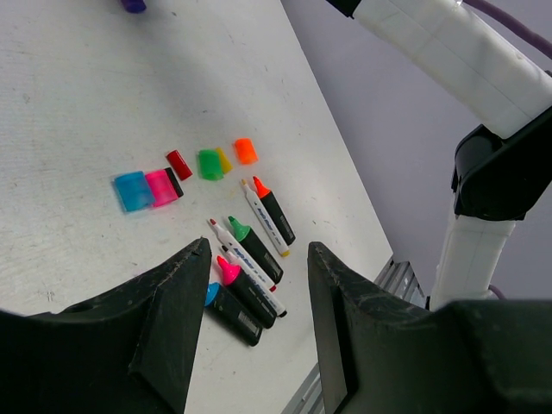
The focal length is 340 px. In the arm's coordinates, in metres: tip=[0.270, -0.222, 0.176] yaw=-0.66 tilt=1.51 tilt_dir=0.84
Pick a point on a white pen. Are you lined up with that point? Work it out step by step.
White pen: at (225, 236)
Going straight down, the gripper lands at: (88, 317)
Gap right in the picture ≈ 0.111 m
Gap up in the picture ≈ 0.109 m
Picture right, in the arm's axes = (cos(yaw), sin(yaw)) = (cos(-0.66), sin(-0.66)) = (0.790, -0.613)
Picture up, in the arm's axes = (-sin(yaw), cos(yaw)) = (0.613, 0.790)
Move = gap right × picture right + gap up × picture up = 0.111 × (0.790, -0.613) + 0.109 × (0.613, 0.790) = (0.155, 0.018) m
Goal = tip + move = (0.270, -0.222) + (0.155, 0.018) = (0.425, -0.204) m
Length of the move = √(0.155² + 0.018²) = 0.156 m
Lined up (within 0.02 m)? 0.156 ≥ 0.02, so no
